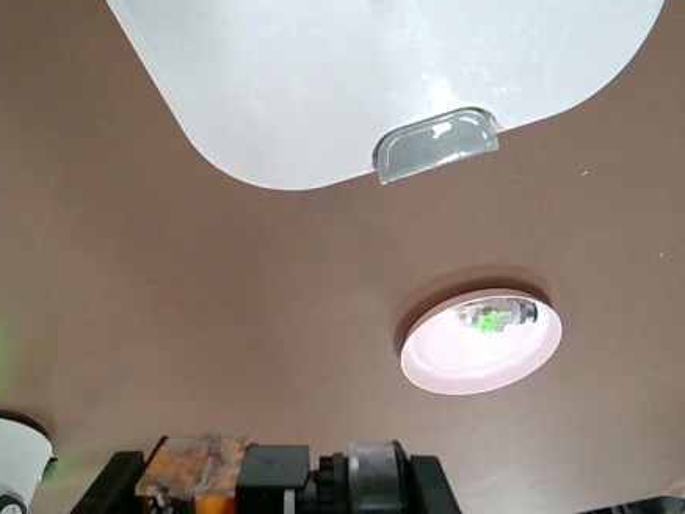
As for the spot at x=35, y=448 and the switch located at x=276, y=491, the farther away is the spot at x=35, y=448.
The extra depth of the spot at x=474, y=262 over the spot at x=383, y=80 is 33 centimetres.
The distance between the lens and the spot at x=157, y=295 is 60 centimetres.
The distance from the camera to the spot at x=453, y=395 is 80 centimetres.
The spot at x=387, y=223 appears at a camera distance of 57 centimetres.
The distance between the lens and the spot at x=482, y=307 is 65 centimetres.
